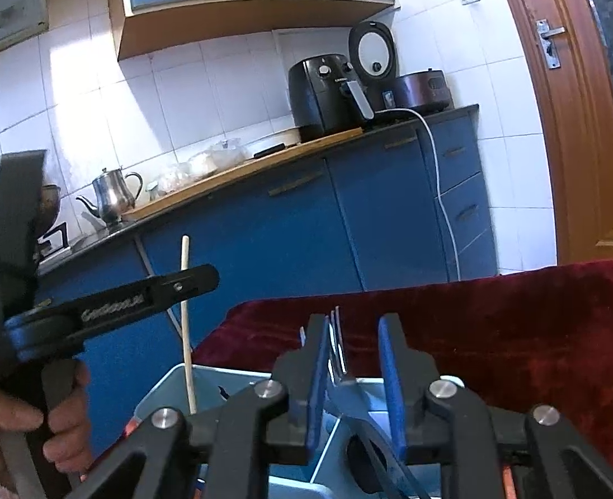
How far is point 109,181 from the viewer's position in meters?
0.880

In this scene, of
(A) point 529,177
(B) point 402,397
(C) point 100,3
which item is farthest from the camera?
(A) point 529,177

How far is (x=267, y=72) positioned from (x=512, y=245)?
4.106 ft

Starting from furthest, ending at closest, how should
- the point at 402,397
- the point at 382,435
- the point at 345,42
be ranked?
the point at 345,42 → the point at 382,435 → the point at 402,397

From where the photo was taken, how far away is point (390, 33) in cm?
124.2

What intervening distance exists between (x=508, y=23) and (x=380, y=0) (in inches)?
20.97

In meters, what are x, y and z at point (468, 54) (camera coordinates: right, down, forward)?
(0.608, -0.761, 1.062)

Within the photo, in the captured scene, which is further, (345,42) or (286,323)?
(345,42)

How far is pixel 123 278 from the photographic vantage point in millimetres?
579

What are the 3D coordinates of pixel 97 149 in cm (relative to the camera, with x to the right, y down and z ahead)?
(-68.5, -30.9, 92.5)

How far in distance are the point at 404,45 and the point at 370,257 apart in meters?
1.003

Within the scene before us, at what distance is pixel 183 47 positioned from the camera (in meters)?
1.031

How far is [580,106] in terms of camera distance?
79.4 cm

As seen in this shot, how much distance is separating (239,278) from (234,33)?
0.975 m

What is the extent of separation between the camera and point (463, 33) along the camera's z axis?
1.032 meters

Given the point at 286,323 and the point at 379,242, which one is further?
the point at 379,242

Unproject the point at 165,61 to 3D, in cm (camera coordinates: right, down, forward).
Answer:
(-51.7, -64.4, 100.7)

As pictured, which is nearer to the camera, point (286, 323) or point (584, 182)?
point (286, 323)

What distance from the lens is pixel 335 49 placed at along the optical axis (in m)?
1.372

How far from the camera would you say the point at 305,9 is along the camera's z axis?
105.7 cm

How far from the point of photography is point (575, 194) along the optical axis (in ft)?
3.087

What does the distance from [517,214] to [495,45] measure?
0.689 meters

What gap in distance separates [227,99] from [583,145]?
4.215 feet
